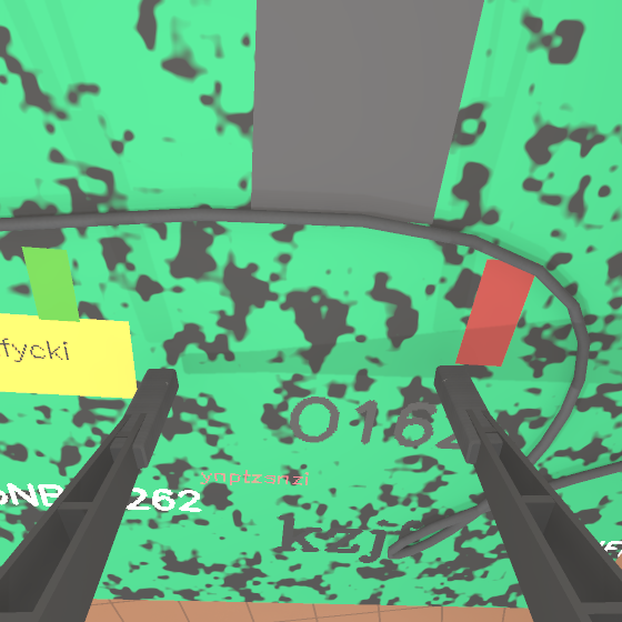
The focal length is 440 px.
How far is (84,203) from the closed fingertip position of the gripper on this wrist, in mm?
73

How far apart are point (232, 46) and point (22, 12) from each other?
0.138 ft

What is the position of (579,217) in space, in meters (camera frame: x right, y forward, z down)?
(0.069, 0.114, -0.024)

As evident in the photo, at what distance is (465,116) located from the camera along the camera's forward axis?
3.98 inches

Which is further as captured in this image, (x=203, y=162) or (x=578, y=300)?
(x=578, y=300)

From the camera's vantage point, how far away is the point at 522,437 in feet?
0.496

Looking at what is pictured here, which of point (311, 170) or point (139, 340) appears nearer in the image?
point (311, 170)

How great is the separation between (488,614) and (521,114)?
22.1cm

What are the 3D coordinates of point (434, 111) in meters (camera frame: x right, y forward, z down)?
(0.028, 0.100, -0.045)

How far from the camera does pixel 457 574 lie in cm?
19.0

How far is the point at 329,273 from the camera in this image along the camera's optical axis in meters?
0.119

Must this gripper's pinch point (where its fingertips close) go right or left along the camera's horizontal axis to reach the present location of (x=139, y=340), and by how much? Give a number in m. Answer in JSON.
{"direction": "left", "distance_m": 0.048}

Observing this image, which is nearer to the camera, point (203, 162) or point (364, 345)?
point (203, 162)

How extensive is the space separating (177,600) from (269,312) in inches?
5.94

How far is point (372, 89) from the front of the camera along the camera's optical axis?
0.321 feet

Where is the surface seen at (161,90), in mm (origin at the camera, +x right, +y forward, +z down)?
(-33, 97, -48)

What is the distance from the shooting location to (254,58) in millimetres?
94

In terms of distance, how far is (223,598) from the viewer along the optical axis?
0.194 metres

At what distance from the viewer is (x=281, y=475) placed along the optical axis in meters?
0.157

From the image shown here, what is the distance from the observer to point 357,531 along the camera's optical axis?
0.174m

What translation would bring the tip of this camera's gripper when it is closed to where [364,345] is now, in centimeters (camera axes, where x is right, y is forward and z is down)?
(1.7, 0.4, -0.8)

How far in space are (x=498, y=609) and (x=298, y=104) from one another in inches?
9.21

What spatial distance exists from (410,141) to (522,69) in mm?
27
